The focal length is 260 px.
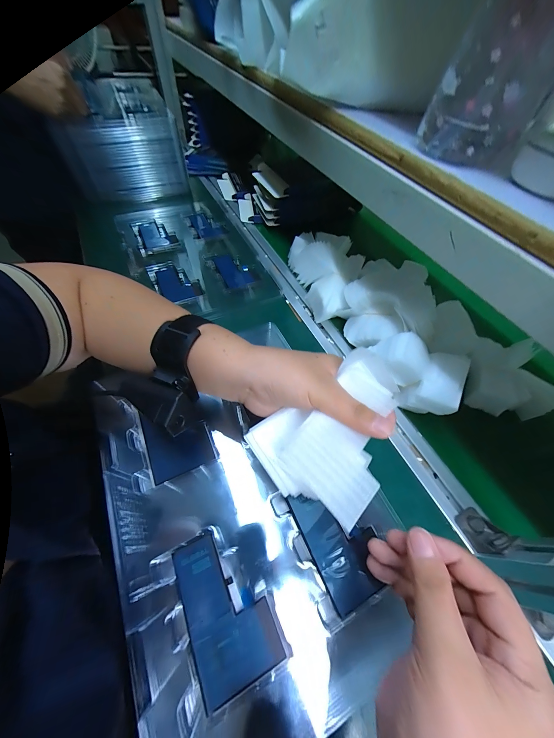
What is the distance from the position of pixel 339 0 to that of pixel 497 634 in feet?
1.487

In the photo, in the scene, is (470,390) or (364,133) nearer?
(364,133)

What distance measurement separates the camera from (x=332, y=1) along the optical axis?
211 millimetres

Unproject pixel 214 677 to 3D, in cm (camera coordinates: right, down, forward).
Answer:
(-4.3, 21.2, 17.7)

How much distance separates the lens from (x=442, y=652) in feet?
0.425

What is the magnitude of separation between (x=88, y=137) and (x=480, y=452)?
1.047 metres

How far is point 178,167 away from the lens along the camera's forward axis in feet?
1.948

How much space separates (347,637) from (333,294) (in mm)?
390

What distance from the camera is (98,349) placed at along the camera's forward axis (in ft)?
0.804

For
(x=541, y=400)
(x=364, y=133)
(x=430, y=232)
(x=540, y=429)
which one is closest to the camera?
(x=430, y=232)

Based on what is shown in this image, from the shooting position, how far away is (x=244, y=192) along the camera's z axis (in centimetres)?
61.9

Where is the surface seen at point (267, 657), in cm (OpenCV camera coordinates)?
(-0.7, 20.7, 18.5)

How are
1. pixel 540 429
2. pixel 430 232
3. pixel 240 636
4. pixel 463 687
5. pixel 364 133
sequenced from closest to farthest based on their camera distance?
pixel 463 687 < pixel 240 636 < pixel 430 232 < pixel 364 133 < pixel 540 429

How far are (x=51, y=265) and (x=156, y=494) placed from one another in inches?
9.09

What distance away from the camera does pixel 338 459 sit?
0.573ft

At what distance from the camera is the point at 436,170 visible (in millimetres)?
206

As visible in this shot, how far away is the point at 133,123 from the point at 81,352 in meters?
0.515

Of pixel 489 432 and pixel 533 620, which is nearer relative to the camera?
pixel 533 620

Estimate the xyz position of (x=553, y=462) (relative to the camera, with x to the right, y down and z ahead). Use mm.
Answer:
(536, 180, 499)

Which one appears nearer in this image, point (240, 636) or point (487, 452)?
point (240, 636)

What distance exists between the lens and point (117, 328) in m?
0.239

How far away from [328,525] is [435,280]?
0.511m

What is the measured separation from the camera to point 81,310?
0.746ft
